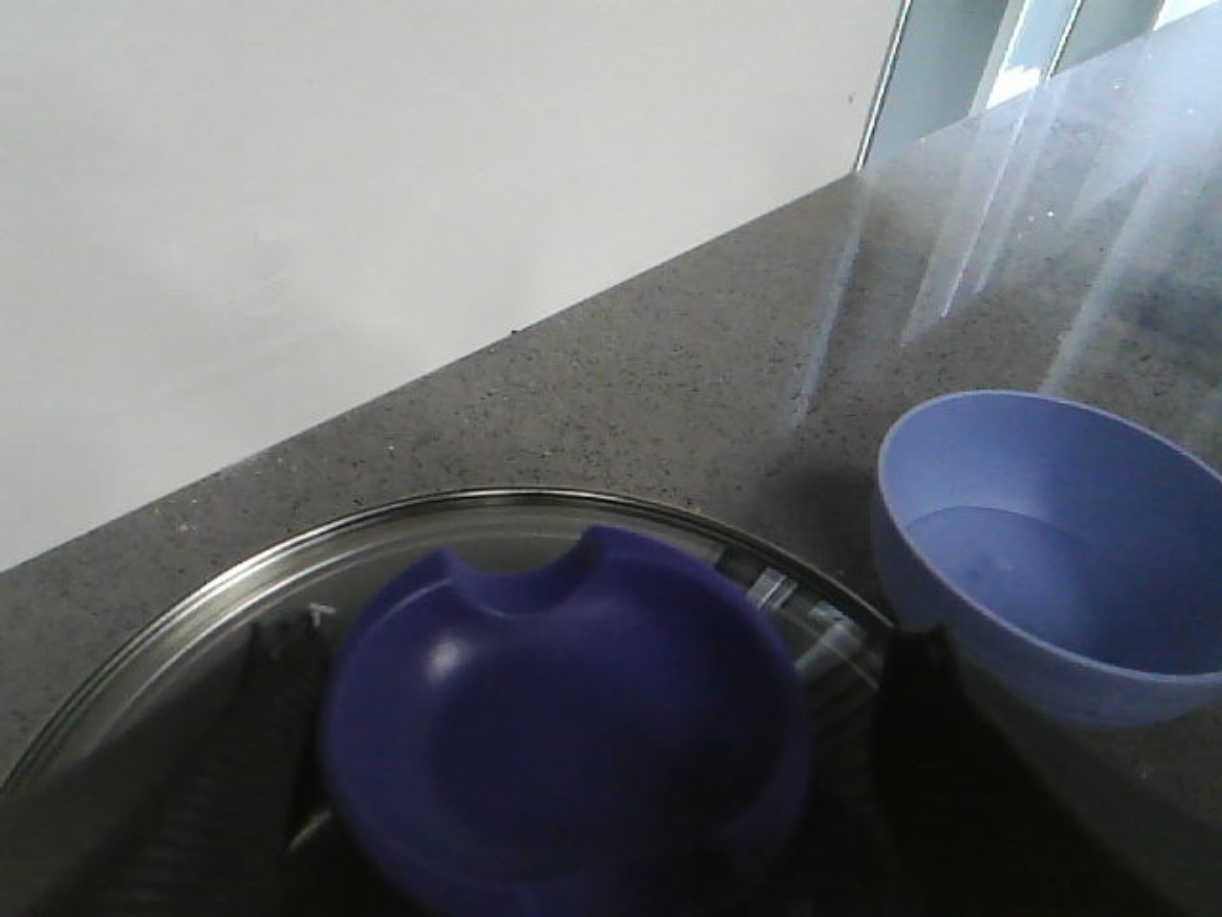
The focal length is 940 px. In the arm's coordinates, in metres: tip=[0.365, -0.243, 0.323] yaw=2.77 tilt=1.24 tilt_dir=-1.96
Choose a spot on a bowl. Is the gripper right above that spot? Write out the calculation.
Bowl: pixel (569, 736)
Where the gripper would land: (601, 733)
Error right in the picture ~ -0.004 m
Error up in the picture ~ -0.001 m
Picture right, in the arm's axes = (cos(yaw), sin(yaw)) = (cos(2.77), sin(2.77)) = (-0.932, 0.363)
Picture up, in the arm's axes = (-sin(yaw), cos(yaw)) = (-0.363, -0.932)
Move = error right * picture right + error up * picture up = -0.004 * (-0.932, 0.363) + (-0.001) * (-0.363, -0.932) = (0.004, -0.001) m
New position = tip + move = (0.365, -0.243) + (0.004, -0.001) = (0.369, -0.244) m
Length of the move = sqrt(0.004**2 + (-0.001)**2) = 0.004 m
Lined up (within 0.02 m)? 0.004 < 0.02, so yes
